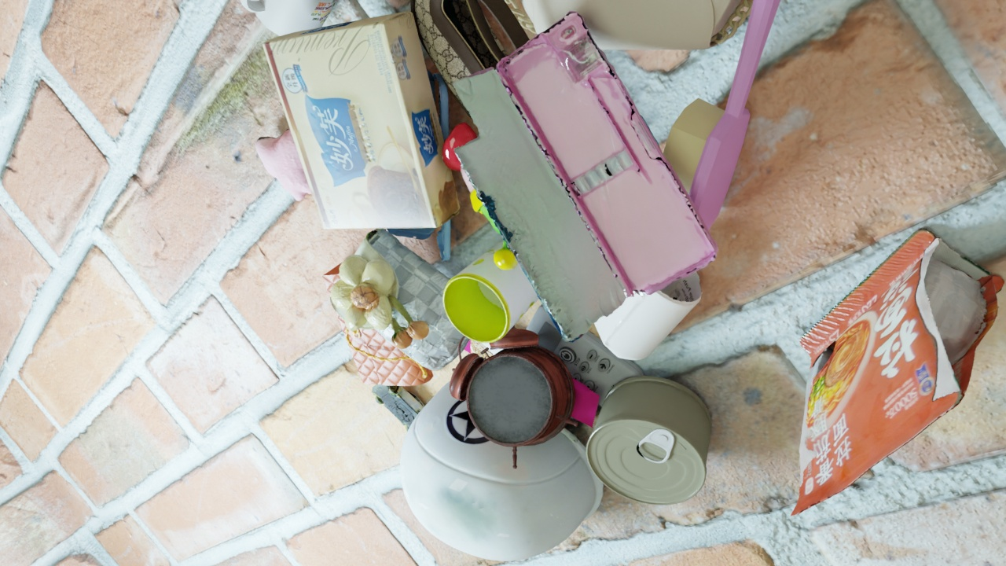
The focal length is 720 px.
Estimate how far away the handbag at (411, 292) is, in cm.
84.6
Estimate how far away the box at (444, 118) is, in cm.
81.1
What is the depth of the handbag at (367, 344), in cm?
97.4
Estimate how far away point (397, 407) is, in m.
1.026
